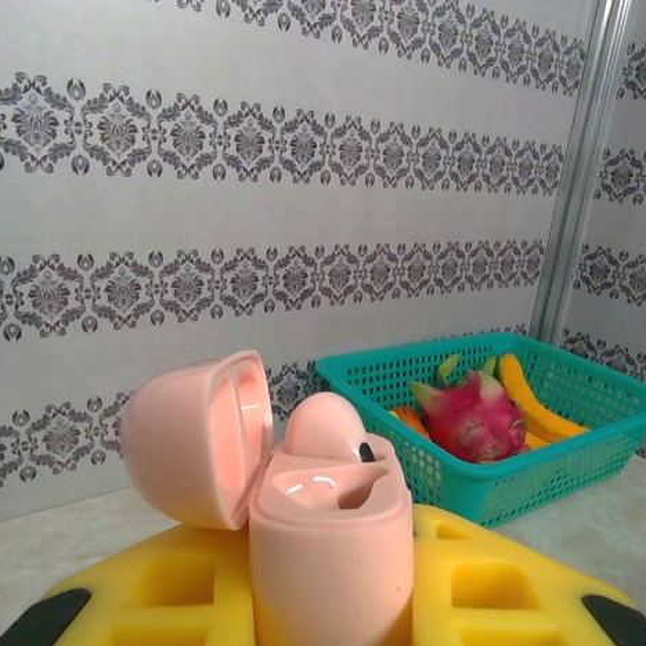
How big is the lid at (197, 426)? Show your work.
True size: about 2.0 cm
Edge pixels: (197, 364), (197, 524)
Size in the image = 524 - 364 = 160 px
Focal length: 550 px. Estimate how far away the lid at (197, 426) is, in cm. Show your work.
Depth = focal length * true size / size in the image = 550 * 2.0 / 160 = 6.9 cm
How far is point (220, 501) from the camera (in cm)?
6.6
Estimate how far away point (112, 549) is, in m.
0.461
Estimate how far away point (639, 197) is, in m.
0.734
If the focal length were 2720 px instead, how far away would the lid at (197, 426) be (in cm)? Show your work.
Depth = focal length * true size / size in the image = 2720 * 2.0 / 160 = 34.0 cm
